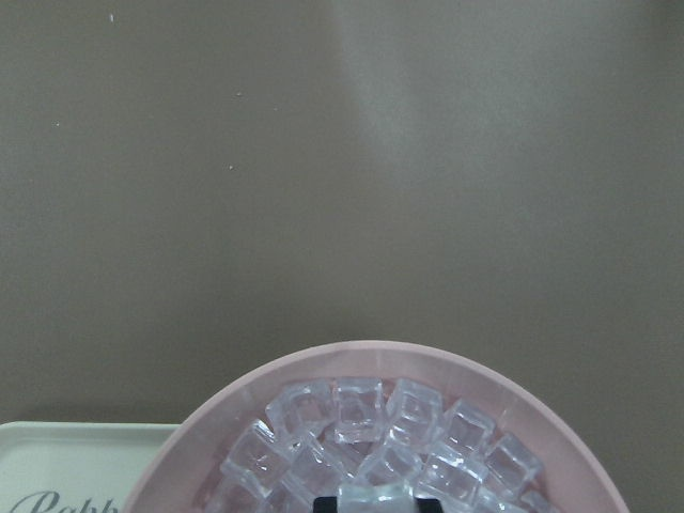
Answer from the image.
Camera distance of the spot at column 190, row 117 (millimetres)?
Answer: 346
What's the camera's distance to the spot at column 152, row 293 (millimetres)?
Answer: 306
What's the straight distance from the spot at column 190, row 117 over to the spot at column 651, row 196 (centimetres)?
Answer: 31.8
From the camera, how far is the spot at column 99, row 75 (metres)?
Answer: 0.355
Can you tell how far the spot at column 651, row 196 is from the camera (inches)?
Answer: 13.1
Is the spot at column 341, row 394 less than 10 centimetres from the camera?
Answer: No
